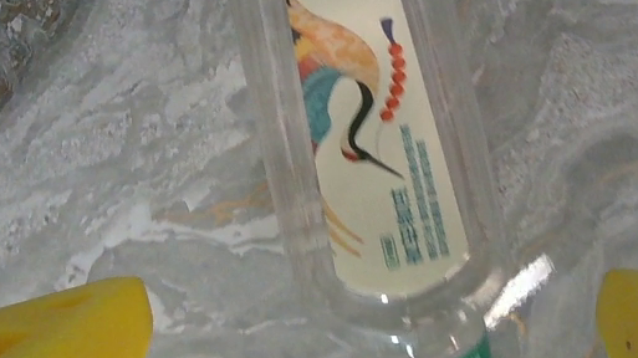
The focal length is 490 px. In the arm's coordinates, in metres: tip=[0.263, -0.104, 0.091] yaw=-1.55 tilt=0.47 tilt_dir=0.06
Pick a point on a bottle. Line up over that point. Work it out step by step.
Bottle: pixel (379, 169)
Going straight down, the gripper lands at: (375, 267)
Error right in the picture ~ 0.001 m
Error up in the picture ~ 0.023 m
Picture right, in the arm's axes = (cos(yaw), sin(yaw)) = (cos(-1.55), sin(-1.55)) = (0.021, -1.000)
Picture up, in the arm's axes = (-sin(yaw), cos(yaw)) = (1.000, 0.021)
Move = error right * picture right + error up * picture up = 0.001 * (0.021, -1.000) + 0.023 * (1.000, 0.021) = (0.023, -0.001) m
Target = tip + move = (0.263, -0.104) + (0.023, -0.001) = (0.286, -0.105) m
Distance to move = sqrt(0.023**2 + (-0.001)**2) = 0.023 m
Lined up already (within 0.02 m)? 0.023 >= 0.02, so no
